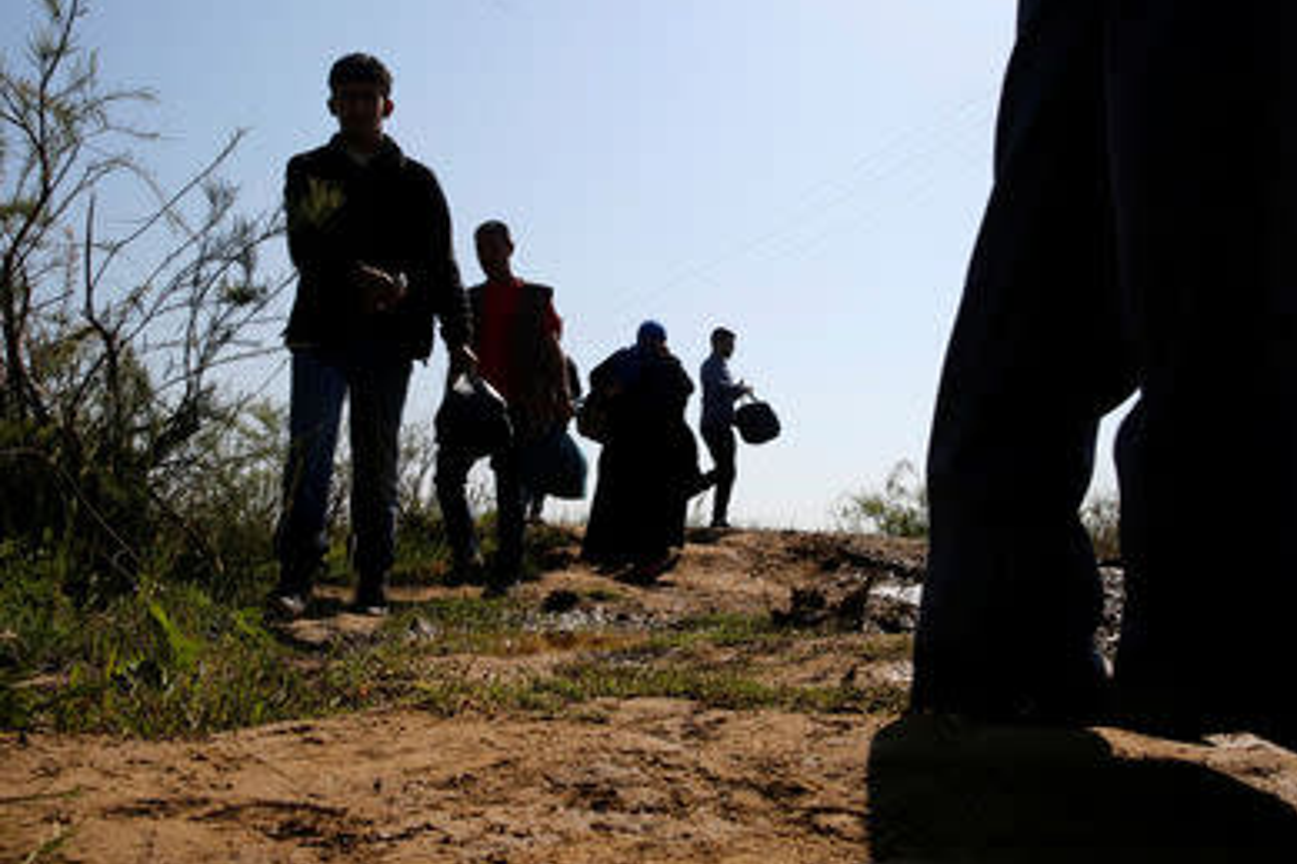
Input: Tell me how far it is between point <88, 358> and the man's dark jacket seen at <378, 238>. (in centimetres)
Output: 110.3 centimetres
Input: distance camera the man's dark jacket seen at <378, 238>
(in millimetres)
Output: 3952 millimetres
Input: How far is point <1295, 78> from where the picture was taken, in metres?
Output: 1.762 metres
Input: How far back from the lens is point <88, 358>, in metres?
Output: 3.029 metres
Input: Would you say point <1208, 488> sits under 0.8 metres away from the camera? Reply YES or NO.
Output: NO
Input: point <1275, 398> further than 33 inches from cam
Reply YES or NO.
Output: YES
